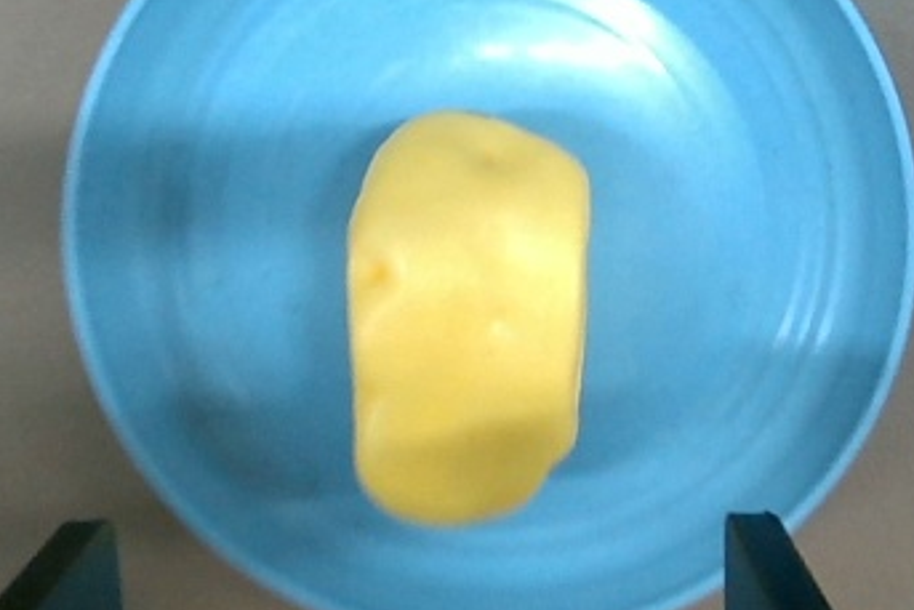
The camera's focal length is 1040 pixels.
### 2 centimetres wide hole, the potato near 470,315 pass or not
no

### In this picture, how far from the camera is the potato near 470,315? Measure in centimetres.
Approximately 21.6 centimetres.

